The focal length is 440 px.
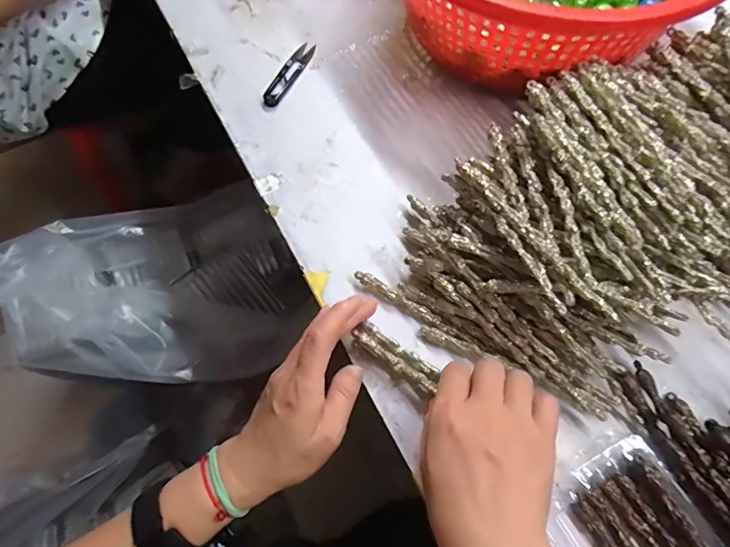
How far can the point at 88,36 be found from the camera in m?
0.727

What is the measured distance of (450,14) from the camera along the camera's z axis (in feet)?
1.353

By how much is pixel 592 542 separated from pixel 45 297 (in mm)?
713

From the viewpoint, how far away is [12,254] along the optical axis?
66.6 cm

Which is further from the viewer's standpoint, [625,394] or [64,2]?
[64,2]

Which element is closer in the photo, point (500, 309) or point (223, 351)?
point (500, 309)

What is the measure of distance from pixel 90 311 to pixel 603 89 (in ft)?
2.259

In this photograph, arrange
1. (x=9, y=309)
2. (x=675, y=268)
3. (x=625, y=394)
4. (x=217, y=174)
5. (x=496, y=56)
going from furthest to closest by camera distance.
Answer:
(x=217, y=174) > (x=9, y=309) > (x=496, y=56) > (x=625, y=394) > (x=675, y=268)

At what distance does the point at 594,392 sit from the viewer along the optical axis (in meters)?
0.348

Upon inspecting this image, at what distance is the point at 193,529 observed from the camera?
0.317 m

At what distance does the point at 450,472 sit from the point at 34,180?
54.57 inches

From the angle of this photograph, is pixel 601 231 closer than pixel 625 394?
Yes

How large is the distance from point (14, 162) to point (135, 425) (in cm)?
86.1

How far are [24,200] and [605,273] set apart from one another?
143.4 centimetres

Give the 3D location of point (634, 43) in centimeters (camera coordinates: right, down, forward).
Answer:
(24.4, -20.8, 40.1)

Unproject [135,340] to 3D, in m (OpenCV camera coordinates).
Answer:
(-0.354, 0.104, 0.682)

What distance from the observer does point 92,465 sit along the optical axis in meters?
0.850

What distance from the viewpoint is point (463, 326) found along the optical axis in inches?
14.80

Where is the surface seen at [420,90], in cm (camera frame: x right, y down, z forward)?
(6.3, -20.7, 49.9)

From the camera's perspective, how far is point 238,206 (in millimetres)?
846

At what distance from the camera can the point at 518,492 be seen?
257 millimetres

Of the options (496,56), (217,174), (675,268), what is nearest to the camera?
(675,268)

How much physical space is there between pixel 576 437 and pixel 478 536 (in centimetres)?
14.4
